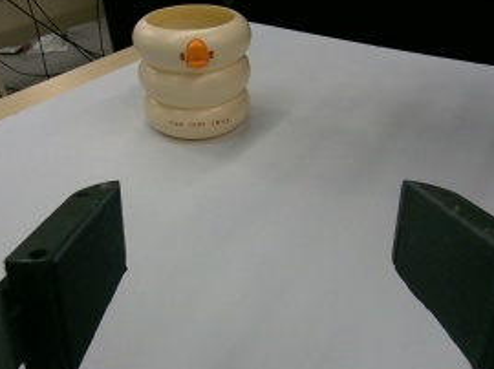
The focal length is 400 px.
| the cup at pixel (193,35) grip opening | 9.8 cm |
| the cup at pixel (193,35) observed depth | 30.6 cm |
